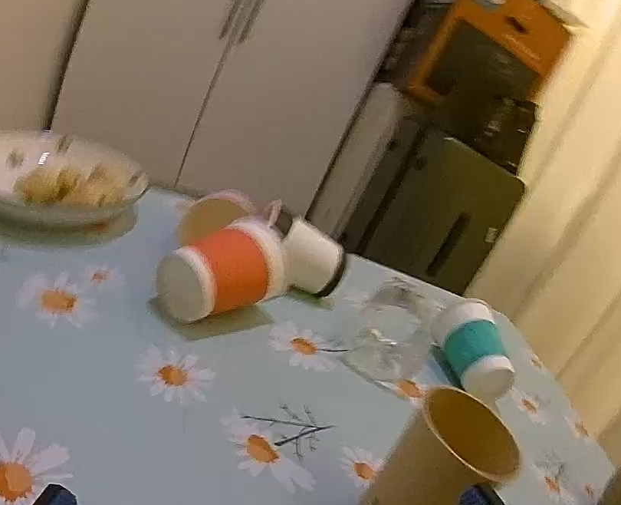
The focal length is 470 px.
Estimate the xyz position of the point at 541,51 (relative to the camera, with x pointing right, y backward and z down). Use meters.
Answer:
(0.782, -1.381, -0.725)

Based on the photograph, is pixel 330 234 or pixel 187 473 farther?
pixel 330 234

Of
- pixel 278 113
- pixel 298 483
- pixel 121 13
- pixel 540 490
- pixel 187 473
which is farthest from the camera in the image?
pixel 278 113

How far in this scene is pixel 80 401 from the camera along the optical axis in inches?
9.39

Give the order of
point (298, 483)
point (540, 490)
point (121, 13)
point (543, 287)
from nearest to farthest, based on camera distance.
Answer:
point (298, 483), point (540, 490), point (543, 287), point (121, 13)

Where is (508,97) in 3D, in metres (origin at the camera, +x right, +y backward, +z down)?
(0.573, -1.251, -0.476)

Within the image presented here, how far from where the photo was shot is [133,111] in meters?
1.534

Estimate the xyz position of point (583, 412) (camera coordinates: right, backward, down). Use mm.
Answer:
(696, -999, 358)

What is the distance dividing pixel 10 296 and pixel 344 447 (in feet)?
0.858

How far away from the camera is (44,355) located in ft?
0.839

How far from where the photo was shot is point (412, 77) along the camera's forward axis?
1.431 metres

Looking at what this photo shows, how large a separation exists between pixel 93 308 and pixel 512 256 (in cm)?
133.3

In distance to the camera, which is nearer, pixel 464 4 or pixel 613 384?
pixel 613 384

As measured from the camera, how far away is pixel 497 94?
125.2 centimetres

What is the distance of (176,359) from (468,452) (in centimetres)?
20.2

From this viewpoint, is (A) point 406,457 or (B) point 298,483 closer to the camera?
(A) point 406,457

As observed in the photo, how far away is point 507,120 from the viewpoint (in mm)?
1282

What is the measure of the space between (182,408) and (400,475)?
0.138 metres

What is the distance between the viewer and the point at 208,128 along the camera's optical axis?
162.4 cm

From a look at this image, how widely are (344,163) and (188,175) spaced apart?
56.7 cm

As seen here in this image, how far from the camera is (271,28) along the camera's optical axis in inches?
59.25

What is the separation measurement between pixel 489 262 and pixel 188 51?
47.43 inches

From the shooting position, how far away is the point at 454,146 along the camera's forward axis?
49.90 inches
